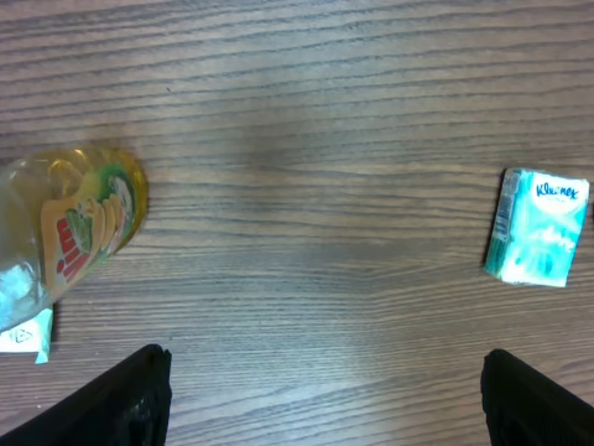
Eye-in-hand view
Is the bottle @ [45, 214] on the left or right of the gripper as seen in the photo?
left

Does the robot need to move its hand up or down, as its camera sees things, to point at the bottle @ [45, 214]?
up

how much distance between gripper fingers and the teal packet @ [542, 205]
Give it in cm.
21.5

Still short of the bottle @ [45, 214] after the jaws advance 2.7 cm straight ahead?
Yes

